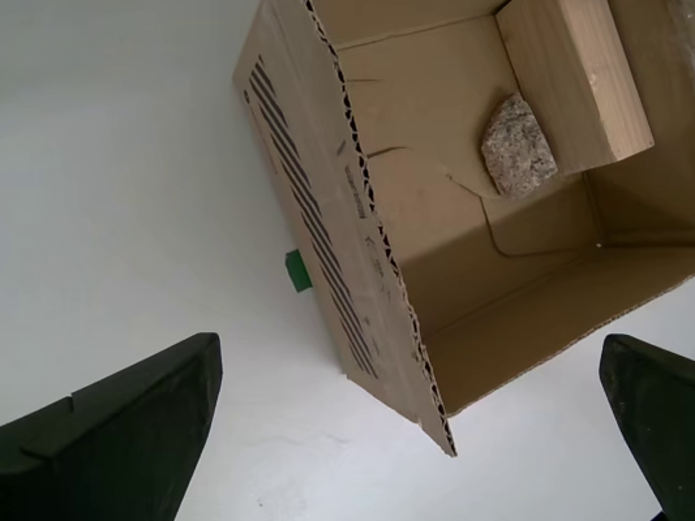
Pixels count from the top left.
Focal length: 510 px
How far from the spot at pixel column 34, row 274 is the spot at pixel column 303, row 324 in centimeters? A rough figure will do. Answer in a sentence. Measured point to point, the spot at pixel column 303, row 324 and the spot at pixel column 34, row 274 are 15 centimetres apart.
Who's farther from the camera here, the spot at pixel column 303, row 324 or the spot at pixel column 34, row 274? Answer in a sentence. Of the spot at pixel column 303, row 324 and the spot at pixel column 34, row 274, the more distant from the viewpoint is the spot at pixel column 303, row 324.
Given 50 centimetres, is the spot at pixel column 235, row 301 nearer the camera than that? yes
Nearer to camera: the spot at pixel column 672, row 516, or the spot at pixel column 433, row 358? Answer in a sentence. Between the spot at pixel column 672, row 516 and the spot at pixel column 433, row 358, the one that comes first in depth is the spot at pixel column 672, row 516.
What is the true 3D distance from the spot at pixel column 17, row 268 to the spot at pixel column 433, row 358 in centimeters? A rough figure will do. Answer in a sentence. Measured point to point, the spot at pixel column 17, row 268 and the spot at pixel column 433, row 358 are 23 centimetres apart.
distance camera the spot at pixel column 291, row 366
Measure in centimeters. A rough figure will do. Answer in a sentence. From where the picture was taken, the spot at pixel column 291, row 366 is about 32 centimetres away.
What is the distance between the camera and the spot at pixel column 17, row 268 in centimeters? A rough figure will do. Answer in a sentence. The camera is separated from the spot at pixel column 17, row 268 by 27 centimetres.
